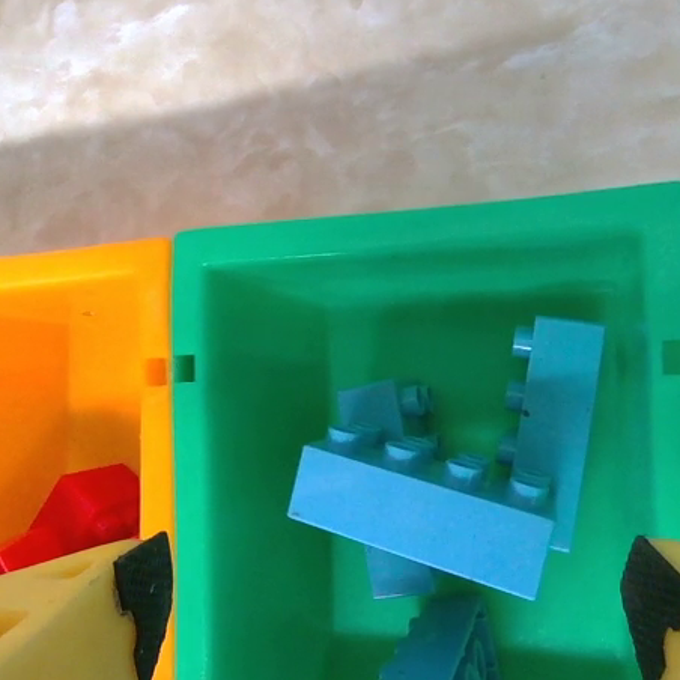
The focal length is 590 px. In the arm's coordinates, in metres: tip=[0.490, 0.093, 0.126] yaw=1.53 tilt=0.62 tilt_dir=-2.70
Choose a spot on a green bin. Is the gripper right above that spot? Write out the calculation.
Green bin: at (421, 227)
Where the gripper would land: (456, 514)
Offset right in the picture ≈ -0.004 m
Offset up in the picture ≈ 0.065 m
Picture right, in the arm's axes = (cos(yaw), sin(yaw)) = (cos(1.53), sin(1.53)) = (0.041, 0.999)
Picture up, in the arm's axes = (-sin(yaw), cos(yaw)) = (-0.999, 0.041)
Move = offset right × picture right + offset up × picture up = -0.004 × (0.041, 0.999) + 0.065 × (-0.999, 0.041) = (-0.065, -0.001) m
Goal = tip + move = (0.490, 0.093) + (-0.065, -0.001) = (0.425, 0.092) m
Distance to move = √((-0.065)² + (-0.001)²) = 0.065 m
Lined up (within 0.02 m)? 0.065 ≥ 0.02, so no
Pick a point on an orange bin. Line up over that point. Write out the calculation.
Orange bin: at (30, 279)
Where the gripper would land: (456, 514)
Offset right in the picture ≈ -0.117 m
Offset up in the picture ≈ 0.061 m
Picture right, in the arm's axes = (cos(yaw), sin(yaw)) = (cos(1.53), sin(1.53)) = (0.041, 0.999)
Picture up, in the arm's axes = (-sin(yaw), cos(yaw)) = (-0.999, 0.041)
Move = offset right × picture right + offset up × picture up = -0.117 × (0.041, 0.999) + 0.061 × (-0.999, 0.041) = (-0.066, -0.114) m
Goal = tip + move = (0.490, 0.093) + (-0.066, -0.114) = (0.424, -0.021) m
Distance to move = √((-0.066)² + (-0.114)²) = 0.132 m
Lined up to begin with (within 0.02 m)? 0.132 ≥ 0.02, so no
